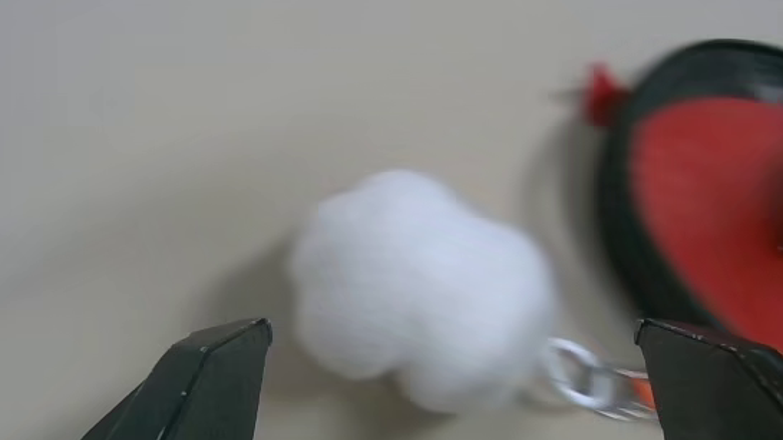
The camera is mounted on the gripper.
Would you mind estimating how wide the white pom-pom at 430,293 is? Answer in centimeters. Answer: Approximately 6 centimeters.
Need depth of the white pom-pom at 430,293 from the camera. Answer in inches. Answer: About 5 inches.
